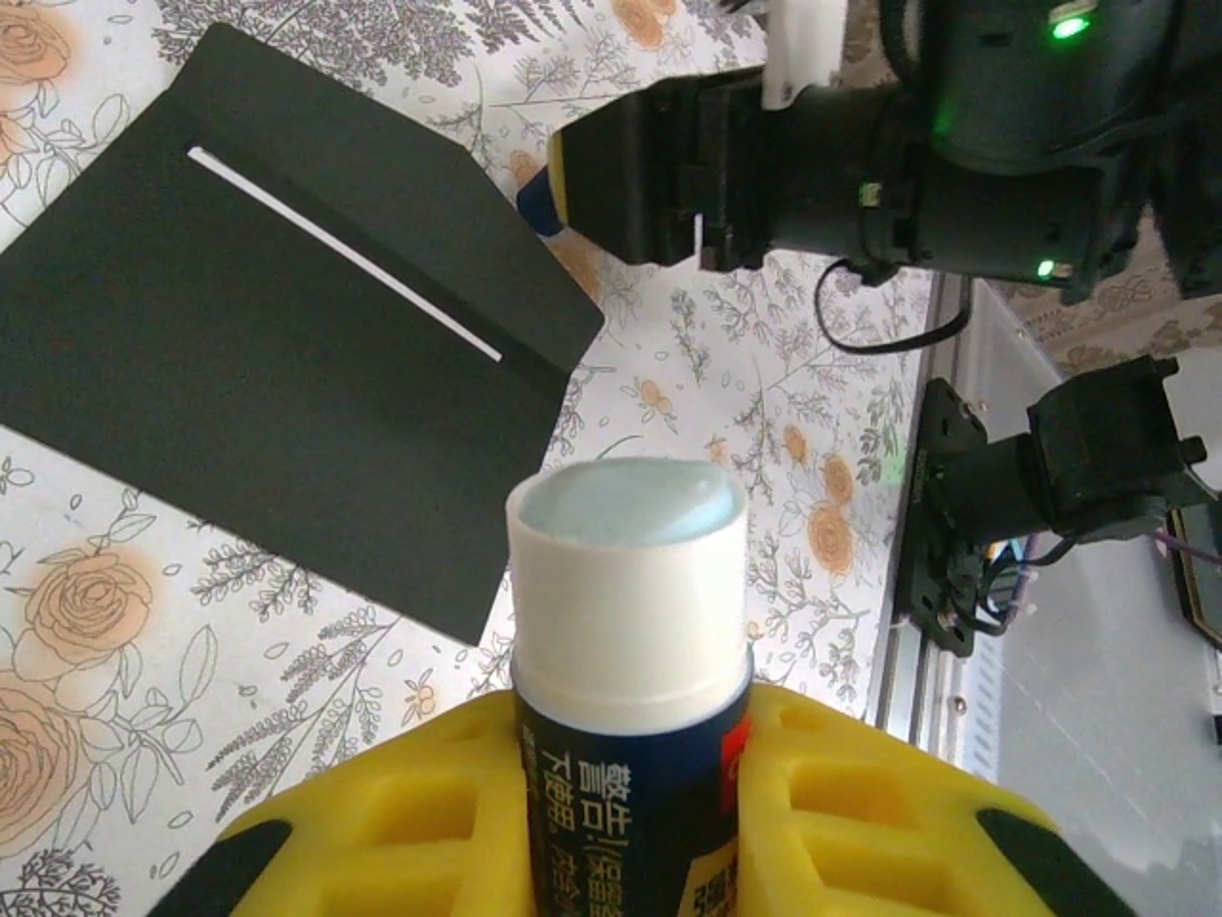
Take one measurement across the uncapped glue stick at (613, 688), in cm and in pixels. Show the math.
Actual size ≈ 2.4 cm
Edge pixels: (515, 691), (751, 685)
Size in the image = √((751 - 515)² + (691 - 685)²) = 236 px
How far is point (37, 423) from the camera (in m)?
0.198
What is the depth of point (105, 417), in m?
0.208
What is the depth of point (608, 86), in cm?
40.7
